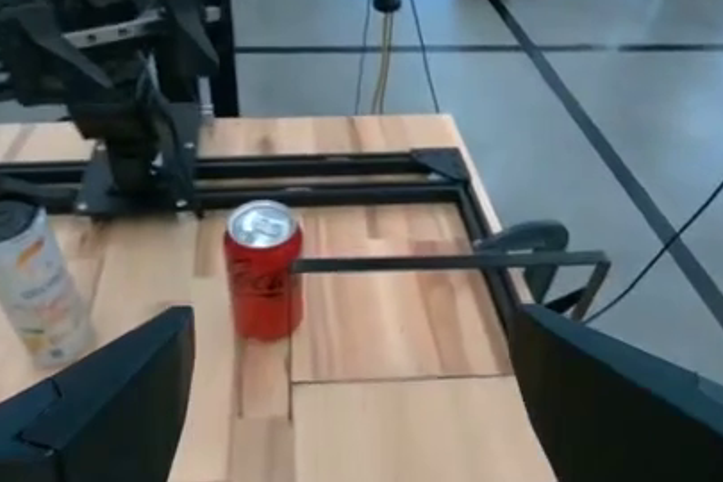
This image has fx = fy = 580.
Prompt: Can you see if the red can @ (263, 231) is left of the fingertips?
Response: yes

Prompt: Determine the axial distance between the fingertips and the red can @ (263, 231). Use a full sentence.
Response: Along the tool axis, the red can @ (263, 231) sits beyond the tool tip by 33.4 cm.

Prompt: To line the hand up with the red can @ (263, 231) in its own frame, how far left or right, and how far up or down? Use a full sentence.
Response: Aligning the claw with the red can @ (263, 231) in the gripper's own frame takes 4.4 cm left and 11.1 cm down.

